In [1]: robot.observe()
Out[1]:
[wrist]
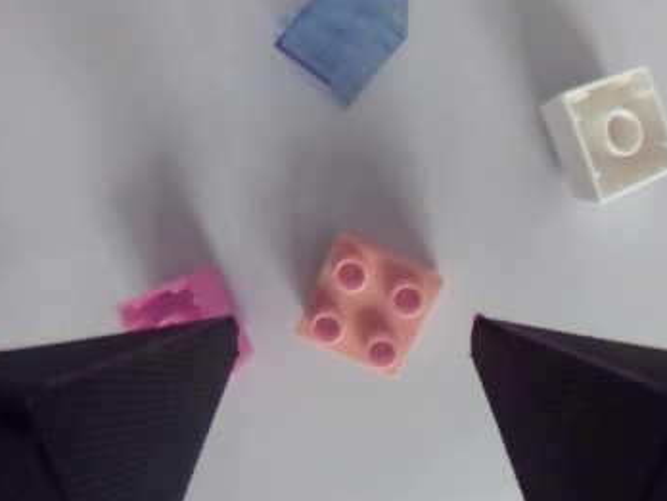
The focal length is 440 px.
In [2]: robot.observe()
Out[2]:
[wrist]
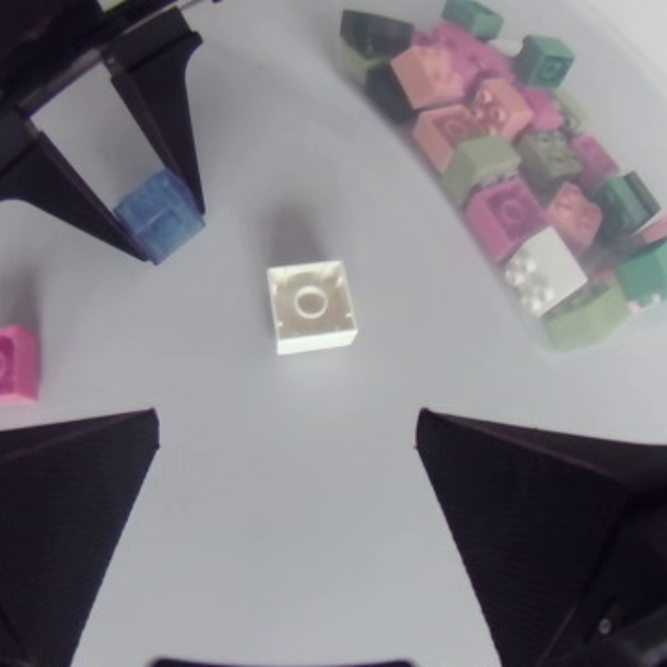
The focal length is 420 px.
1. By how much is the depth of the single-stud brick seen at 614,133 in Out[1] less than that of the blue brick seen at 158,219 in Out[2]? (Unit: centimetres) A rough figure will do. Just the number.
7
